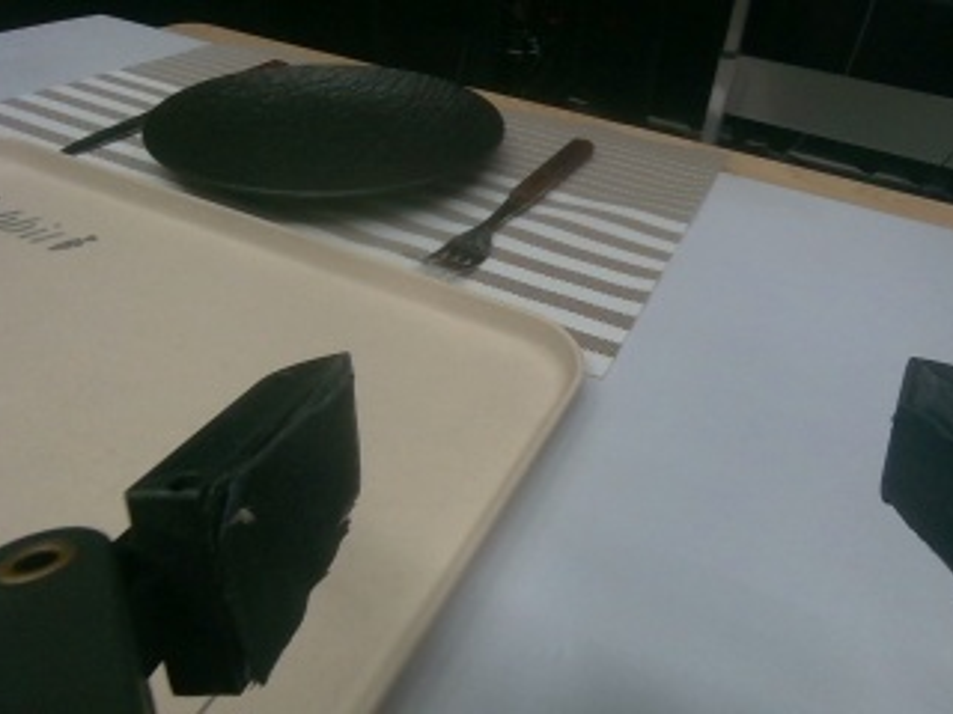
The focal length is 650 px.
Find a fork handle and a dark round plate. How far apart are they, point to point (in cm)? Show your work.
Fork handle: pixel (573, 156), depth: about 41.9 cm
Dark round plate: pixel (317, 132), depth: about 41.4 cm
Difference across the image: about 16.5 cm
Depth difference = 41.9 - 41.4 = 0.5 cm
Total distance = sqrt(difference across the image^2 + depth difference^2) = sqrt(16.5^2 + 0.5^2) = 16.5 cm
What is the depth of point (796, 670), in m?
0.182
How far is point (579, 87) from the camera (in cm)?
208.2
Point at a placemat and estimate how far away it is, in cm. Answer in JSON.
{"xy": [585, 251], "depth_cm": 34.6}
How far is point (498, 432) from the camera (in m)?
0.238
